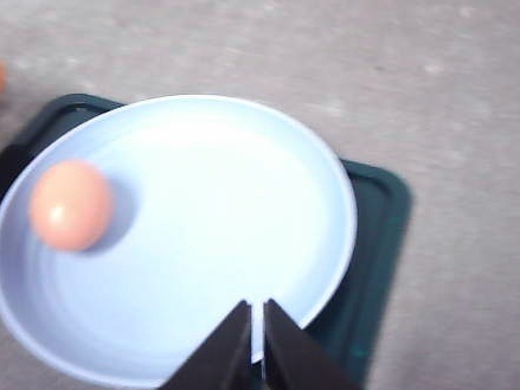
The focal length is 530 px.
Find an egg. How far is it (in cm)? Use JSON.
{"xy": [72, 199], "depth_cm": 28.6}
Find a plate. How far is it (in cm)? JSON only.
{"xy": [236, 205], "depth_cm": 32.8}
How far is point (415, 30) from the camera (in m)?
0.446
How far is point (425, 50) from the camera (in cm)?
42.9
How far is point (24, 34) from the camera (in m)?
0.469
